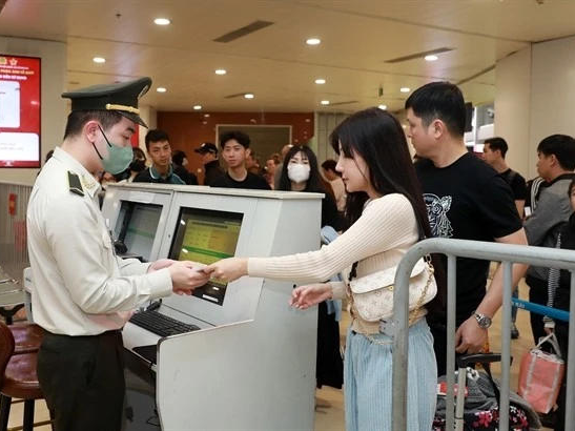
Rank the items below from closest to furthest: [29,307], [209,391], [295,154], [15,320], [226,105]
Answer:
[209,391] → [29,307] → [295,154] → [15,320] → [226,105]

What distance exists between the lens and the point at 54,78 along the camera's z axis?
7491 millimetres

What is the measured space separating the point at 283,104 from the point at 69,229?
1346 centimetres

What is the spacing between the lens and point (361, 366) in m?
1.71

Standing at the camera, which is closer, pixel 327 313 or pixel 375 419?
pixel 375 419

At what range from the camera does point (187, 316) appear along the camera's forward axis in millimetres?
2372

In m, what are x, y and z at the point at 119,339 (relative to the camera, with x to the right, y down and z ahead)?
(-0.54, 0.39, 1.91)

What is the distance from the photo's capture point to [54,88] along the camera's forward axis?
24.6ft

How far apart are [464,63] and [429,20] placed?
122 inches

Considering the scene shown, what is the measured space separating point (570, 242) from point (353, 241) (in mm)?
2005

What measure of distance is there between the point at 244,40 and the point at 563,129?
13.5ft

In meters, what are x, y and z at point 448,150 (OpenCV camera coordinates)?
(0.56, -0.22, 2.08)

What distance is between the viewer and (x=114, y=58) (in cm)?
895

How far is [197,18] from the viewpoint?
6.52m

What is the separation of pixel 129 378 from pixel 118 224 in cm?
84

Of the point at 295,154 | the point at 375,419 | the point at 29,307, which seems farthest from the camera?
the point at 295,154

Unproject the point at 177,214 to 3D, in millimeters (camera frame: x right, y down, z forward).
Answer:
(-488, -2, 2648)

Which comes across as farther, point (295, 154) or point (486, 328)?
point (295, 154)

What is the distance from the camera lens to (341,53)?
334 inches

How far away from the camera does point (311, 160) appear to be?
3771 mm

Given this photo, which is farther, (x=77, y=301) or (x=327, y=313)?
(x=327, y=313)

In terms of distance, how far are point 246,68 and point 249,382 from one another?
8122 millimetres

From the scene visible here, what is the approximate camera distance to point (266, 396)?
2215 mm
